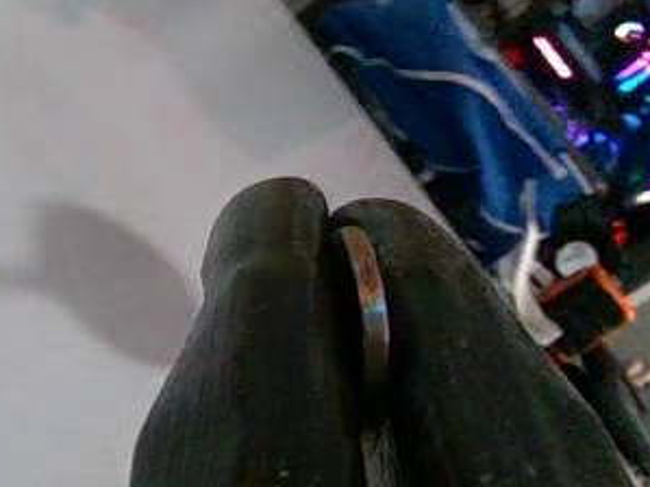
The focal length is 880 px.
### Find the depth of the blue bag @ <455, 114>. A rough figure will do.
32in

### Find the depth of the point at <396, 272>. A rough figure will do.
3in

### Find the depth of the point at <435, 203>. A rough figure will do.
34in

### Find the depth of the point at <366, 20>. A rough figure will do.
34in

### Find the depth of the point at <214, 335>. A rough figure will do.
3in

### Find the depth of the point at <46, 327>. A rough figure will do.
8in

